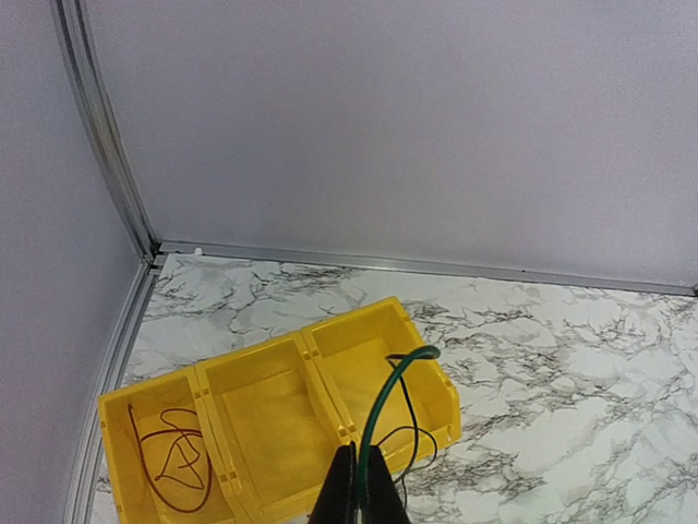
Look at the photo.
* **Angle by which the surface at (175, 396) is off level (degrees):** 88 deg
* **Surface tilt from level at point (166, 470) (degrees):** 0 deg
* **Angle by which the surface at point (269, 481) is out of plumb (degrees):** 88 deg
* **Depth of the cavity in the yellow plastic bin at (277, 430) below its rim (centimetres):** 7.7 cm
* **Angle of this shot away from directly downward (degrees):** 40 deg
